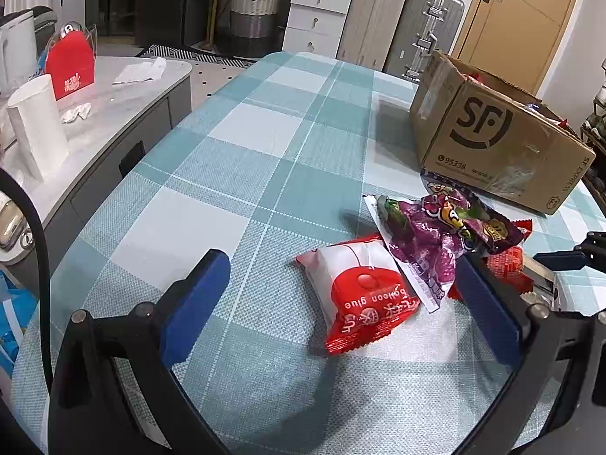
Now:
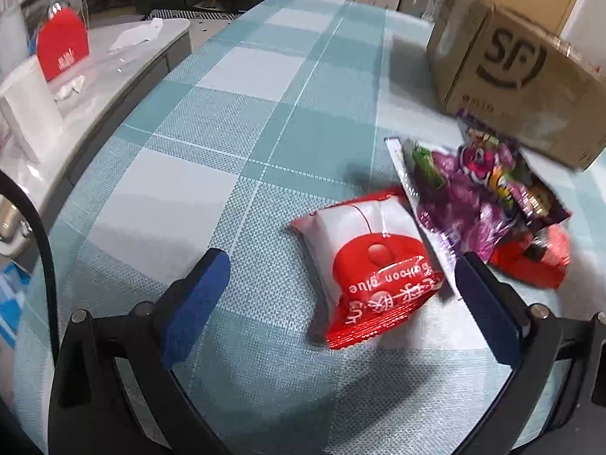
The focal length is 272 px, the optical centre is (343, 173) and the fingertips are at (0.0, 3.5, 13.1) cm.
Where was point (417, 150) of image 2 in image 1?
[387, 201]
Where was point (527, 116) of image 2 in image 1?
[496, 170]
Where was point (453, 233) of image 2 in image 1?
[422, 262]
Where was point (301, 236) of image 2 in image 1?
[303, 269]
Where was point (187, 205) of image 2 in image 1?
[206, 239]
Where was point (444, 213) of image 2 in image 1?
[412, 247]
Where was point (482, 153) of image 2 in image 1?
[437, 197]
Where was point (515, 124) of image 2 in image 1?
[485, 178]
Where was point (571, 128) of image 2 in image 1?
[537, 178]
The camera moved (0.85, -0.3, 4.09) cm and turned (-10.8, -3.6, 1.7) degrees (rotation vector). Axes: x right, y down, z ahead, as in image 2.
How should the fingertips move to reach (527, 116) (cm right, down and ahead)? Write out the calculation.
Match in image 1: (496, 170)
Lens distortion: too large to triangulate
Depth ≈ 22.2 cm
Right of the camera ≈ 18.5 cm
Down from the camera ≈ -5.8 cm
Offset = (right, down, depth) - fingertips = (18.5, -5.8, 22.2) - (0.0, 3.5, 13.1) = (18.5, -9.3, 9.1) cm
Between the fingers? no
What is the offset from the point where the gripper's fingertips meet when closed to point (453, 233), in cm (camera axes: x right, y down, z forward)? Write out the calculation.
Match in image 1: (422, 262)
Lens distortion: too large to triangulate
Depth ≈ 13.7 cm
Right of the camera ≈ 6.0 cm
Down from the camera ≈ 3.2 cm
Offset = (right, down, depth) - fingertips = (6.0, 3.2, 13.7) - (0.0, 3.5, 13.1) = (6.0, -0.3, 0.6) cm
Between the fingers? no
